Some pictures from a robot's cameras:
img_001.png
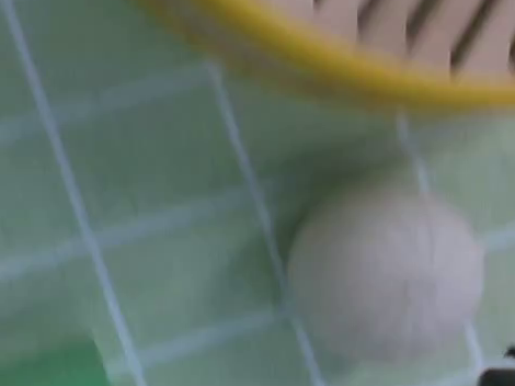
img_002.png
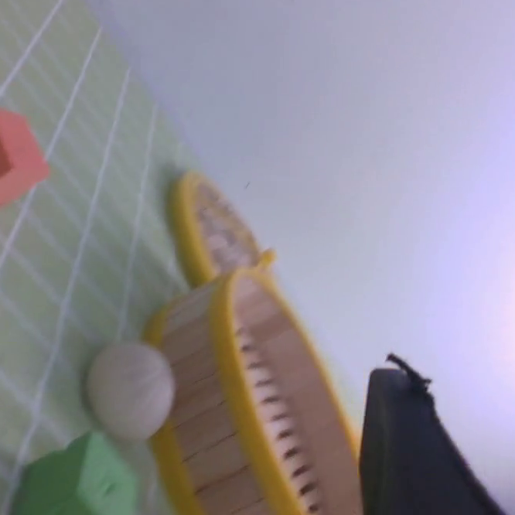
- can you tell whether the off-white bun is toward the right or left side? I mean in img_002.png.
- Left
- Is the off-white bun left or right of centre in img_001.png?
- Right
